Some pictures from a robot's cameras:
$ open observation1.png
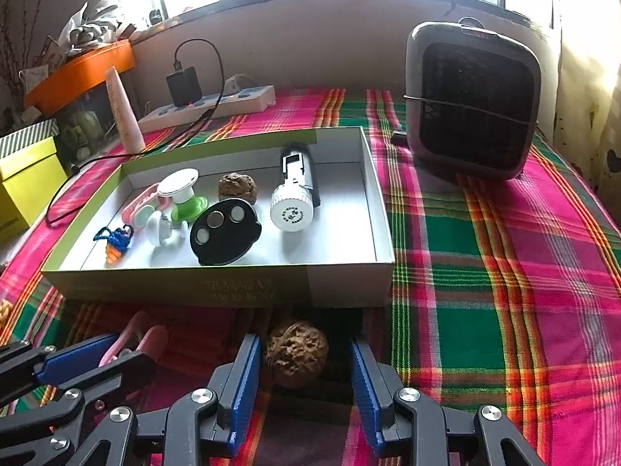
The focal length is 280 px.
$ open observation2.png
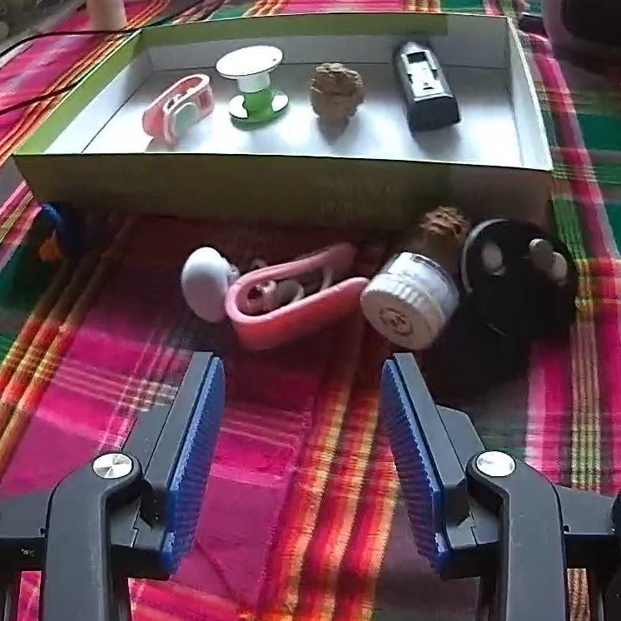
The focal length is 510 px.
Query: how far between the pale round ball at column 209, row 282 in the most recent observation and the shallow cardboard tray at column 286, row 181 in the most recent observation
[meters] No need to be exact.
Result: 0.05 m
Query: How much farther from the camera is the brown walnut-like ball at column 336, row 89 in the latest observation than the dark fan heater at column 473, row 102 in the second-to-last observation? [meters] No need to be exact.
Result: 0.09 m
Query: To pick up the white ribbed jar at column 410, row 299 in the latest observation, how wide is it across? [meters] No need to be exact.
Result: 0.03 m
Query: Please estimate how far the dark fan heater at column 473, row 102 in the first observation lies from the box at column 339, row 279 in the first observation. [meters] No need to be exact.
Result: 0.18 m
